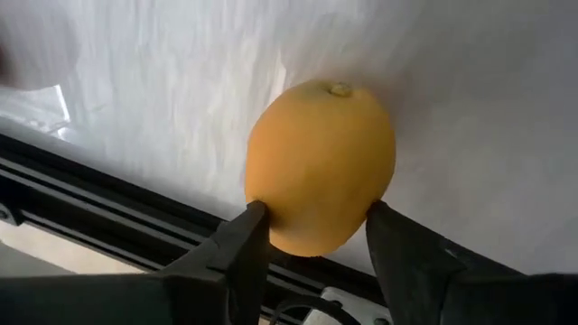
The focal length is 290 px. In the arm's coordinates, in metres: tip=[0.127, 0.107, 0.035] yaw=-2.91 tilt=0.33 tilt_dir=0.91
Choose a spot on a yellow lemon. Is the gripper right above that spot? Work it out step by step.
Yellow lemon: pixel (321, 167)
Going straight down, the gripper lands at: (318, 216)
Error right in the picture: about 0.002 m
Error up in the picture: about 0.025 m
Picture right, in the arm's axes = (cos(yaw), sin(yaw)) = (cos(-2.91), sin(-2.91)) = (-0.973, -0.230)
Picture up, in the arm's axes = (-sin(yaw), cos(yaw)) = (0.230, -0.973)
Move = error right * picture right + error up * picture up = 0.002 * (-0.973, -0.230) + 0.025 * (0.230, -0.973) = (0.004, -0.025) m
Target = tip + move = (0.127, 0.107) + (0.004, -0.025) = (0.131, 0.082) m
Distance to move = sqrt(0.004^2 + (-0.025)^2) = 0.025 m
Lined up (within 0.02 m)? 0.025 >= 0.02, so no
